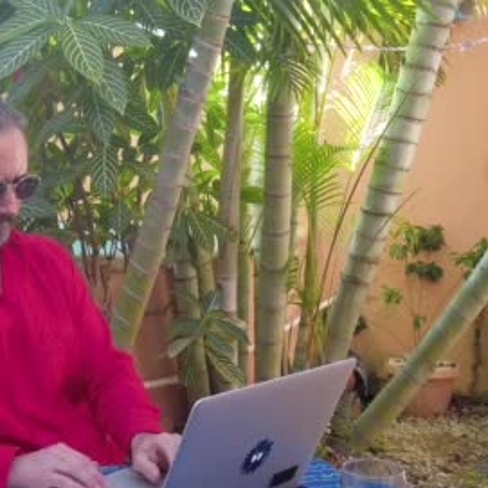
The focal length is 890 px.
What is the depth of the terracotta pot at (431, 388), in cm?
426.2
